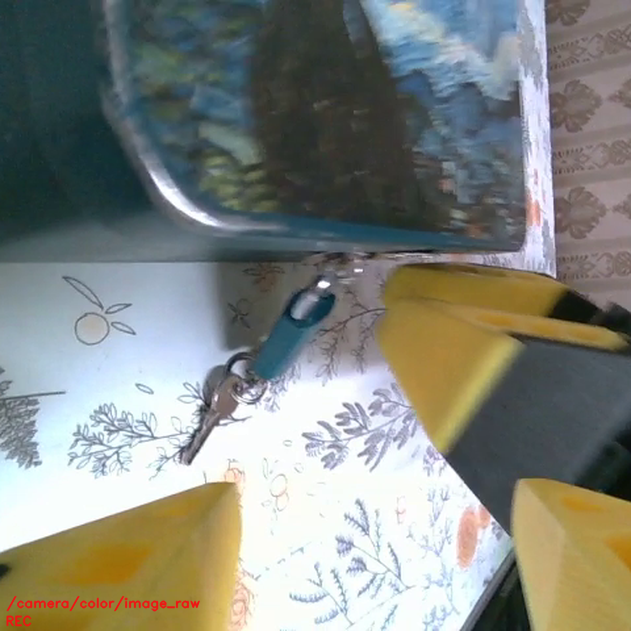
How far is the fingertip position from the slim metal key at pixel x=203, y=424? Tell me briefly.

8 cm from the fingertips.

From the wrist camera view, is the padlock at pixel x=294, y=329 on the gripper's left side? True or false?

true

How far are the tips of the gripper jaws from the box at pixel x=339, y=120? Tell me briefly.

7 cm from the fingertips.

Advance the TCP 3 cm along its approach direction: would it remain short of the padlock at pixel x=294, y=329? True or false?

true

